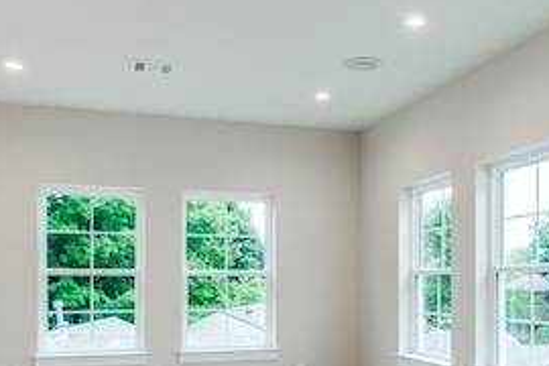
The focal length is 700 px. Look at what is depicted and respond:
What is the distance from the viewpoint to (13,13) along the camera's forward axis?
13.3ft

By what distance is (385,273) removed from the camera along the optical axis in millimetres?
5946

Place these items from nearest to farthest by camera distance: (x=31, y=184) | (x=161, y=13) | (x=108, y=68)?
(x=161, y=13)
(x=108, y=68)
(x=31, y=184)

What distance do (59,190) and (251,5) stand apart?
2980 mm

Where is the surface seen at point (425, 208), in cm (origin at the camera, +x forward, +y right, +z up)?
(563, 125, -21)

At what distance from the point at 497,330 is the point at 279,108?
262 centimetres

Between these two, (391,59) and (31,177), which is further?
(31,177)

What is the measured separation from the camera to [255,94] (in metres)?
5.54

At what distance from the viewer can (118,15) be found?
13.2 ft

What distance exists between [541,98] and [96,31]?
2.60 m

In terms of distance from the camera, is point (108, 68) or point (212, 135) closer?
point (108, 68)

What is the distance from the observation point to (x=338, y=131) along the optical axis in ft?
21.8

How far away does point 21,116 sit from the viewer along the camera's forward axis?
6007 millimetres

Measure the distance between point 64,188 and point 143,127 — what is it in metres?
0.84

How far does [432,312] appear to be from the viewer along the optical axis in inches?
213

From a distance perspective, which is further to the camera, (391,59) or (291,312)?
(291,312)

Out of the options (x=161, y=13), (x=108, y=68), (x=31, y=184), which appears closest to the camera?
(x=161, y=13)

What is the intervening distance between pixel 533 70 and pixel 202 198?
10.7 feet

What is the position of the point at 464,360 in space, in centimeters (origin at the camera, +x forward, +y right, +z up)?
(463, 132, -124)

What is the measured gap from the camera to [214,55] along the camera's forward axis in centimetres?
465

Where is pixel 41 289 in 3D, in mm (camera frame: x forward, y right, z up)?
(5874, -1886, -894)

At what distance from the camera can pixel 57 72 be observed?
16.7 feet

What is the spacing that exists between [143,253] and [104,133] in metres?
1.06
